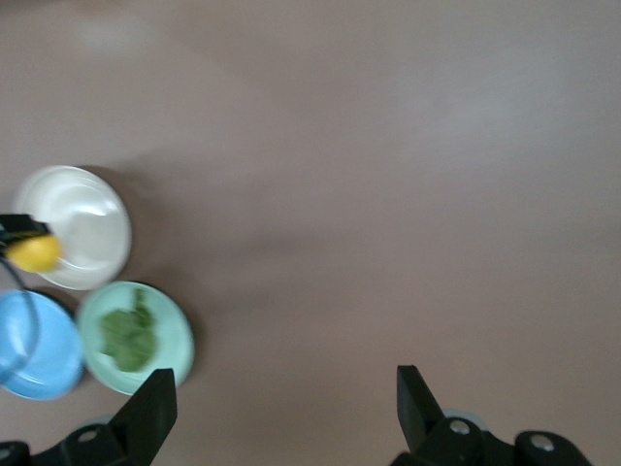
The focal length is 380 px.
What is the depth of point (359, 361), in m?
0.584
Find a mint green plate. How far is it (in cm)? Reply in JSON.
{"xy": [173, 334], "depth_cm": 60.6}
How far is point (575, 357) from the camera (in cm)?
53.4
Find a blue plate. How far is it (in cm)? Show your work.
Position in the image: (50, 373)
Endpoints: (41, 294), (41, 399)
Size in the image = 399 - 294 = 105 px
True size ≈ 18.8 cm
Depth = focal length * true size / size in the image = 380 * 18.8 / 105 = 68.0 cm
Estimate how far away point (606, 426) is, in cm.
54.2
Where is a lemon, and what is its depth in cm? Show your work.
Position in the image: (33, 254)
Endpoints: (30, 237), (37, 271)
Size in the image = sqrt((37 - 30)^2 + (271 - 237)^2) = 35 px
True size ≈ 4.6 cm
Depth = focal length * true size / size in the image = 380 * 4.6 / 35 = 49.9 cm
